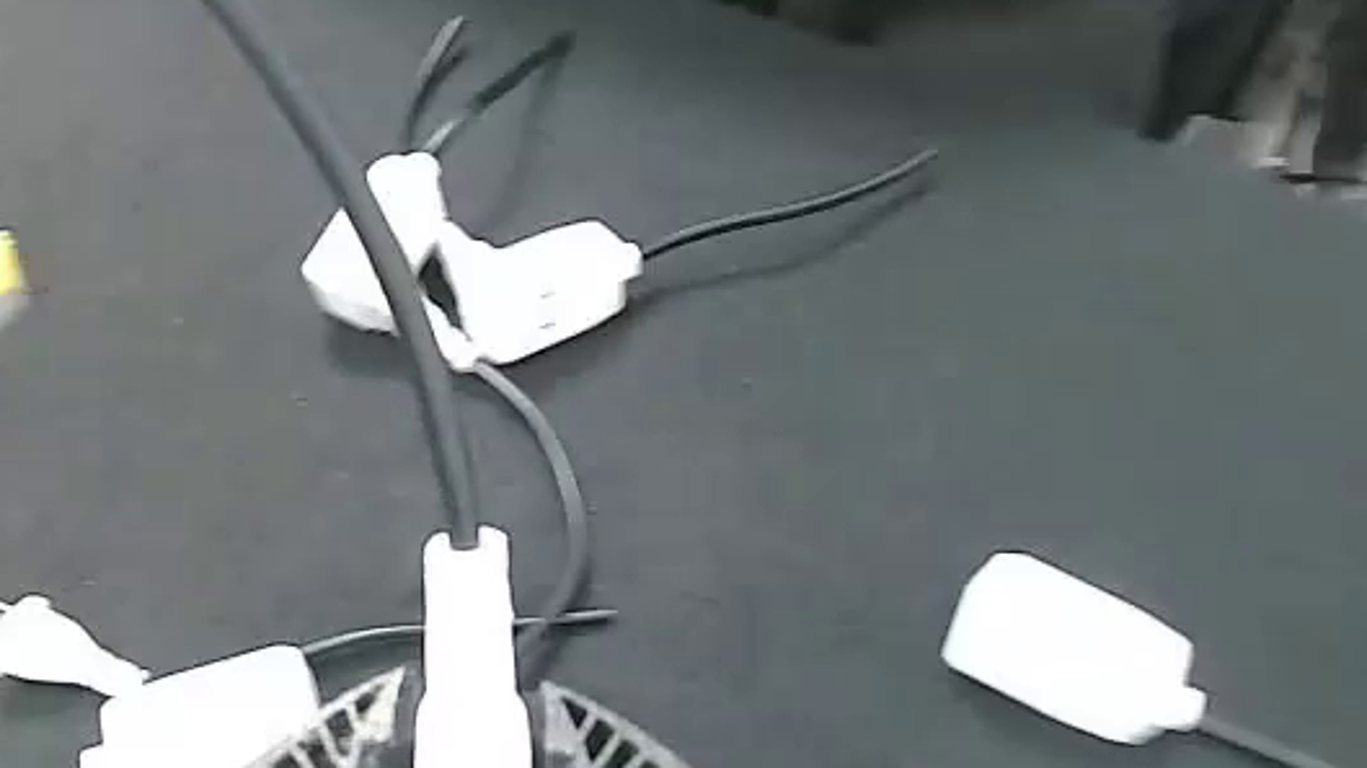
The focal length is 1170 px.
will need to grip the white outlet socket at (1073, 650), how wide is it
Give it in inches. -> 1.3 inches, roughly.
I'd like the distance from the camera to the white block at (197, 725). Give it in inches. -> Its depth is about 10.9 inches.
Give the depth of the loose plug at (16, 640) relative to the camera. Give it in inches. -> The loose plug at (16, 640) sits about 11.9 inches away.
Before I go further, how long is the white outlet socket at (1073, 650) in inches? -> Roughly 2.5 inches.
